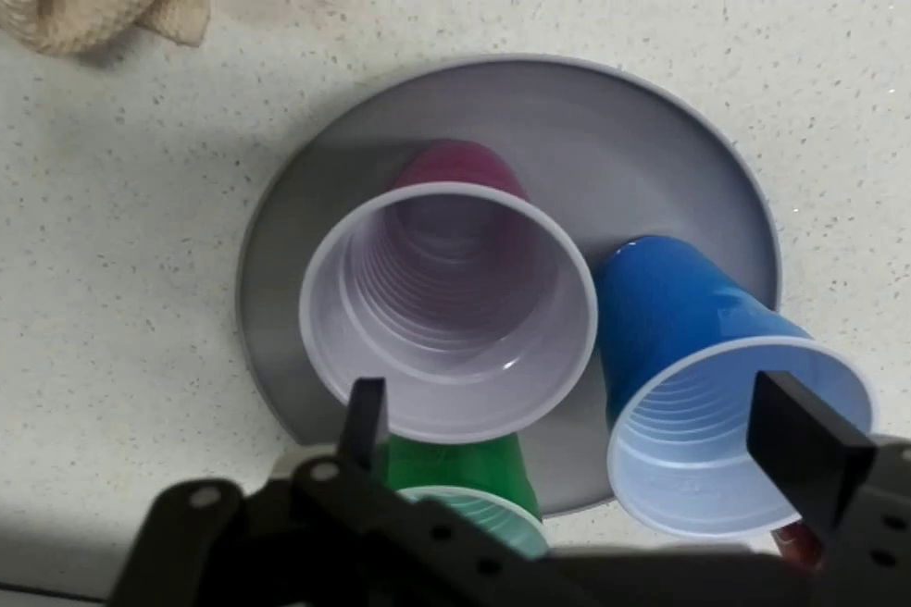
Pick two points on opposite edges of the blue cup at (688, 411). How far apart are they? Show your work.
Real size ≈ 8.7 cm
Opposite edges: (621, 504), (765, 307)
Size in pixels = √((765 − 621)² + (504 − 307)²) = 244 px
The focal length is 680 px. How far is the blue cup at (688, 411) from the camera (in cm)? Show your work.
Depth = focal length × real size ÷ size in pixels = 680 × 8.7 ÷ 244 = 24.2 cm
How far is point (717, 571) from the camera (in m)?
0.089
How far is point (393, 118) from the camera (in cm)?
28.9
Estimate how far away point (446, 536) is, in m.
0.092
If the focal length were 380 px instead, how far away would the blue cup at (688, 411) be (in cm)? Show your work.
Depth = focal length × real size ÷ size in pixels = 380 × 8.7 ÷ 244 = 13.5 cm
